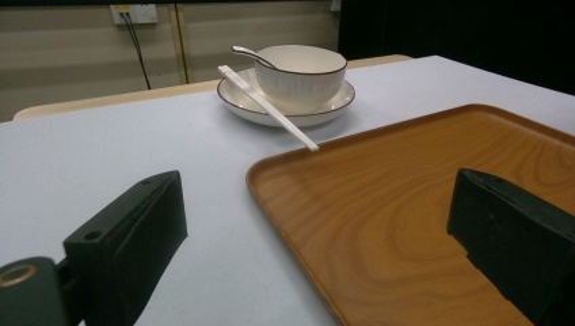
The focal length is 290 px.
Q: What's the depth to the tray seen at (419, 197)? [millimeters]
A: The tray seen at (419, 197) sits about 258mm away.
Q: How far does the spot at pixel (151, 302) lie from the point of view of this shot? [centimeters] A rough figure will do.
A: Estimated at 17cm.
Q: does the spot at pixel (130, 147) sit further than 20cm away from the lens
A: yes
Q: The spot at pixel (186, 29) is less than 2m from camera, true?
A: yes
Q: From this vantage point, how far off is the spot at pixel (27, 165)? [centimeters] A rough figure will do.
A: Somewhere near 28cm.
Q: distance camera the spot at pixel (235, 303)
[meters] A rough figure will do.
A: 0.18m.
